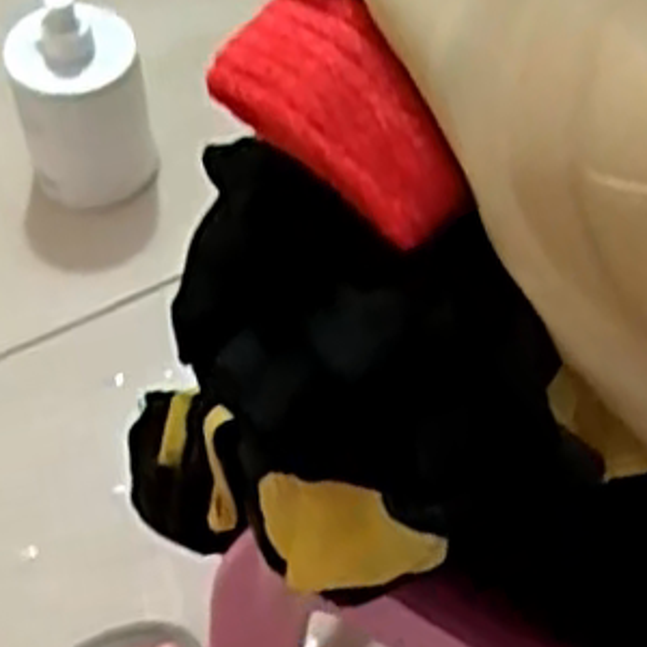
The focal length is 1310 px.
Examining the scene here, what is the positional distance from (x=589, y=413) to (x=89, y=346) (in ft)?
1.717

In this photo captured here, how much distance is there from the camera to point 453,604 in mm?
425

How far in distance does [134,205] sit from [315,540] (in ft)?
1.810

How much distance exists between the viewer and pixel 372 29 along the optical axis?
0.343 meters

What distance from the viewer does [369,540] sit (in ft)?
1.319

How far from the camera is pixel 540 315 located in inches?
13.29

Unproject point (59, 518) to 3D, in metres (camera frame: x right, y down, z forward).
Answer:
(-0.165, 0.122, 0.828)

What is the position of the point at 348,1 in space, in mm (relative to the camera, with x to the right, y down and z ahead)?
(7, -85, 349)

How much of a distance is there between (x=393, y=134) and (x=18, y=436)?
567 mm

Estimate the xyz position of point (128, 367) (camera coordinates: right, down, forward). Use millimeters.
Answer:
(-124, 29, 848)

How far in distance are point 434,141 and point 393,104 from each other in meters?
0.014

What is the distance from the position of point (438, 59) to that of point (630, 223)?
2.51 inches

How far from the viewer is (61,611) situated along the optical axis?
0.803 m

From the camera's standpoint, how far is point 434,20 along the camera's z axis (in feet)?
1.098

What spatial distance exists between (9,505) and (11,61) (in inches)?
10.85

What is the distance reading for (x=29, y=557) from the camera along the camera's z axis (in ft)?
2.696

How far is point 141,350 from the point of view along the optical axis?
33.42 inches

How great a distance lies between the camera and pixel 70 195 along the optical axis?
0.918m
